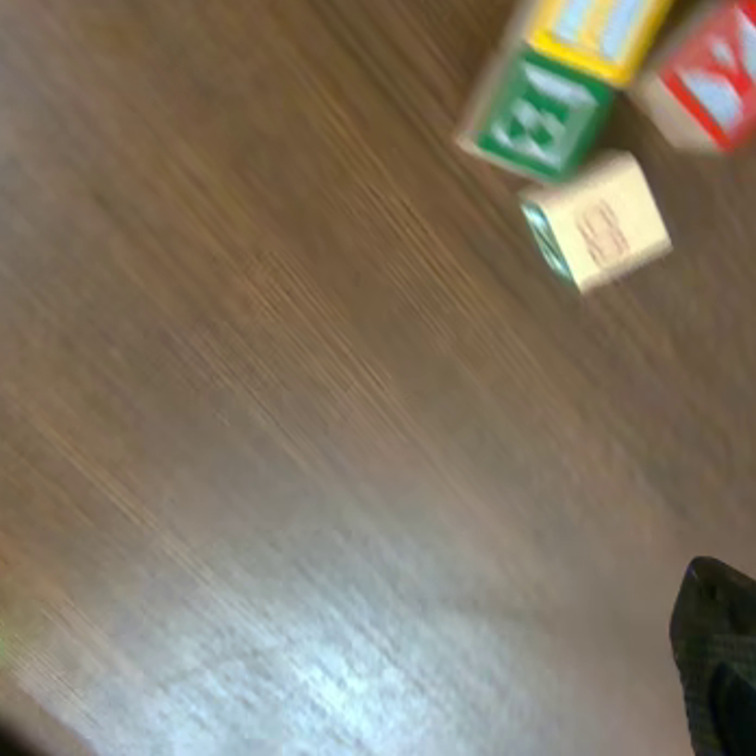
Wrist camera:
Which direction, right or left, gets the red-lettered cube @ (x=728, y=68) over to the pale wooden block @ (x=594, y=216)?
left

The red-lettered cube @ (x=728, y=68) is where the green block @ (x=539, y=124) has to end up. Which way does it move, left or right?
right

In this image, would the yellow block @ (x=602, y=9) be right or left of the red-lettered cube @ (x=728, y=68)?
left

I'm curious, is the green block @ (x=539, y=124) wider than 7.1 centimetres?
no

